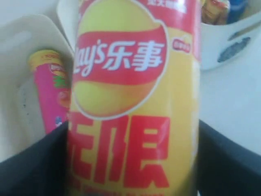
the pink tube at column 49, row 92 range from camera: 0.365 meters
the spot at column 85, row 87 depth value: 0.082 meters
the spot at column 227, row 126 distance to camera: 0.372 meters
estimated depth of the spot at column 148, row 42: 0.078 meters
